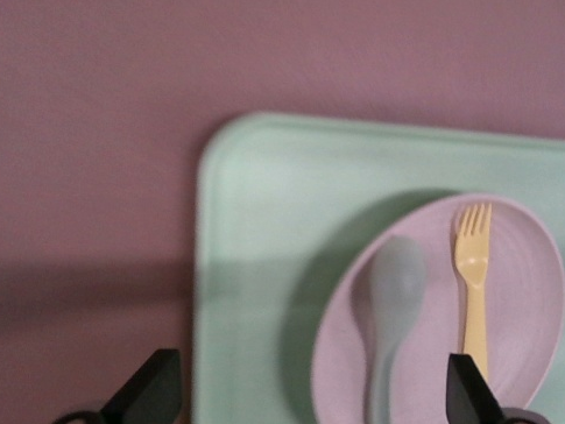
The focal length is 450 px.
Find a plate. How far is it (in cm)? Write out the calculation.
Location: (527, 287)
Edges: (318, 421), (555, 244)
Size in the image = √((555 - 318)² + (421 - 244)²) = 296 px
Real size ≈ 20.5 cm
Depth = focal length · real size / size in the image = 450 · 20.5 / 296 = 31.2 cm
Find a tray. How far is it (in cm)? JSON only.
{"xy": [298, 191], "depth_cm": 25.3}
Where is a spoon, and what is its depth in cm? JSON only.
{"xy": [397, 267], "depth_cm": 27.8}
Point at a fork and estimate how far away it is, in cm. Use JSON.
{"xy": [472, 242], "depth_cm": 29.8}
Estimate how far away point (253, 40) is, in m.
0.23
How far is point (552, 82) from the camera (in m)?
0.32
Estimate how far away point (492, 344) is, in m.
0.33
